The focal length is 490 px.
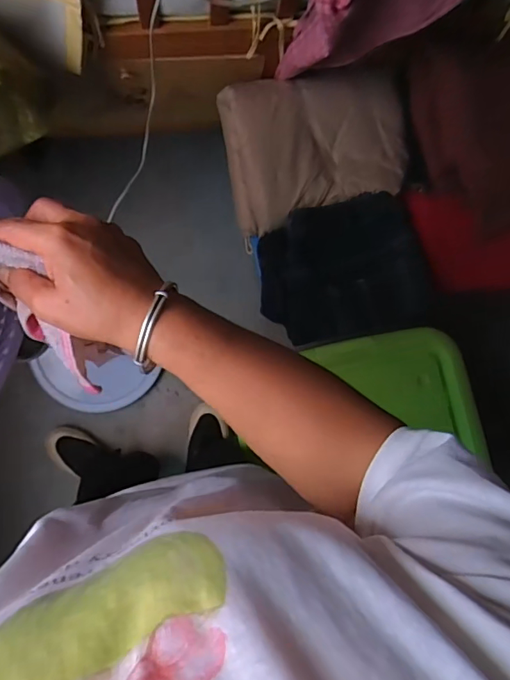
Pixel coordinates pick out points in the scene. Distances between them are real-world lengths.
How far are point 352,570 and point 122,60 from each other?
87.2 cm

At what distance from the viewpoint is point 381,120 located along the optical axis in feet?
2.922

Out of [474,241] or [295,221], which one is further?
[474,241]

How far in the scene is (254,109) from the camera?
0.874 metres

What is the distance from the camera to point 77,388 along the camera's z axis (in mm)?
1224

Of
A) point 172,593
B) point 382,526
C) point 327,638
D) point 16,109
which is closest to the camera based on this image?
point 327,638

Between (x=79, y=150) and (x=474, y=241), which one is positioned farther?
(x=79, y=150)

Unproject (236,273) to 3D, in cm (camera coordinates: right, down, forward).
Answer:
(-5.1, -17.8, 131.6)

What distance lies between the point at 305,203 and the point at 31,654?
806 mm

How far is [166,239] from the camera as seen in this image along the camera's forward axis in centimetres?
132.9

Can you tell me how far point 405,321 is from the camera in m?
0.935

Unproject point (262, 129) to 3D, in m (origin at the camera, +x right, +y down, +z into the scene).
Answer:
(0.013, -0.375, 0.872)

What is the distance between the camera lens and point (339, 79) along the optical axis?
88.0 centimetres

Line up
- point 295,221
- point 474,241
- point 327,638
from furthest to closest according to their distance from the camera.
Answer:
point 474,241, point 295,221, point 327,638

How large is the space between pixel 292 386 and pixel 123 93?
81.2cm

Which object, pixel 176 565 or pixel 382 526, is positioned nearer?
pixel 176 565

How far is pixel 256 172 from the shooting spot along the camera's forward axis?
0.883 metres

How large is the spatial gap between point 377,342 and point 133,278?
71.1 cm

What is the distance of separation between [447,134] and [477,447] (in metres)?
0.574

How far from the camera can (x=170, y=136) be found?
1.182 m

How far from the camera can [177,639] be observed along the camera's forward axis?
19.4 cm

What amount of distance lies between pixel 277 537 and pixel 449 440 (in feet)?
0.415

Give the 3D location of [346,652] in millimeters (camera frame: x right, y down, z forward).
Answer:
(33, 113, 178)
